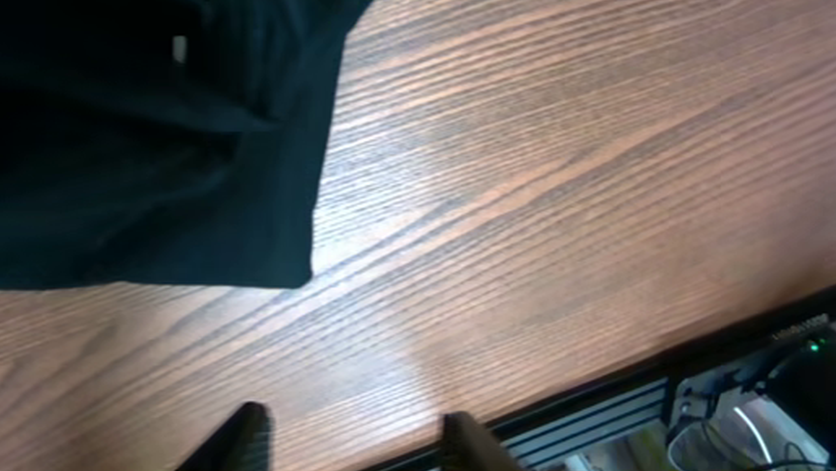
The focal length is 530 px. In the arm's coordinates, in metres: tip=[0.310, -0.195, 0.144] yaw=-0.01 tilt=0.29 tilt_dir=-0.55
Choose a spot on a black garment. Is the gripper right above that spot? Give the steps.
Black garment: at (62, 159)
Going straight down, the gripper lands at: (267, 123)
Gap right in the image ≈ -0.079 m
Gap up in the image ≈ -0.008 m
Image right, in the arm's axes = (cos(yaw), sin(yaw)) = (cos(-0.01), sin(-0.01)) = (1.000, -0.010)
Image up, in the arm's axes = (-sin(yaw), cos(yaw)) = (0.010, 1.000)
Move = gap right × image right + gap up × image up = -0.079 × (1.000, -0.010) + (-0.008) × (0.010, 1.000) = (-0.079, -0.007) m
New position = tip + move = (0.310, -0.195) + (-0.079, -0.007) = (0.231, -0.202) m
Distance to move = √((-0.079)² + (-0.007)²) = 0.079 m
Lined up (within 0.02 m)? 0.079 ≥ 0.02, so no
